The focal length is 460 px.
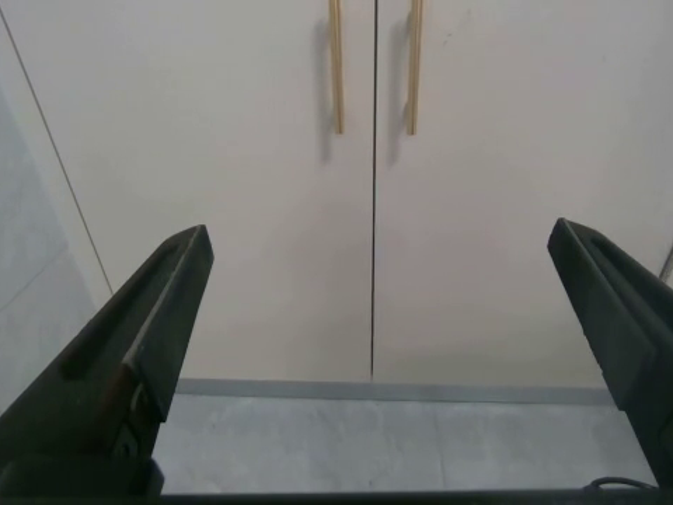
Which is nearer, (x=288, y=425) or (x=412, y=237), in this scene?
(x=412, y=237)

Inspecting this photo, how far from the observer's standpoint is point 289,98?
520 millimetres

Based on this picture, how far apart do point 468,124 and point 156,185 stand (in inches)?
15.52

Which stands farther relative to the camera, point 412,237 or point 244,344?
point 244,344

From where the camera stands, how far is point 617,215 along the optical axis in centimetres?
57.3

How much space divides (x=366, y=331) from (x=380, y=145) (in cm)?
30.5

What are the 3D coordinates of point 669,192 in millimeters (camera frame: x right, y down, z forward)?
(415, -74, 551)

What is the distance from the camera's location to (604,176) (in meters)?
0.544

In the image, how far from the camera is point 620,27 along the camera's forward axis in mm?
454

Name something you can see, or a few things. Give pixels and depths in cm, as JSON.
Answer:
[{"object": "white cupboard doors", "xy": [491, 169], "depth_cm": 55.0}]

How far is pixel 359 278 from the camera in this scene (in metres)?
0.657

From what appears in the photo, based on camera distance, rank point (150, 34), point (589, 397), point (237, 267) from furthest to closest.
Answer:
point (589, 397)
point (237, 267)
point (150, 34)

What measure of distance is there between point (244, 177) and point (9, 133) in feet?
0.911

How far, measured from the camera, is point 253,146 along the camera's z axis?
0.554m

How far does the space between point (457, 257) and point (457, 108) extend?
206 mm

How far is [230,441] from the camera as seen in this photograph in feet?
2.646

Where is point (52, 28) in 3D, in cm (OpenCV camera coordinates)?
(-30.4, -23.9, 49.5)

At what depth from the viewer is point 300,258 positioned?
644mm
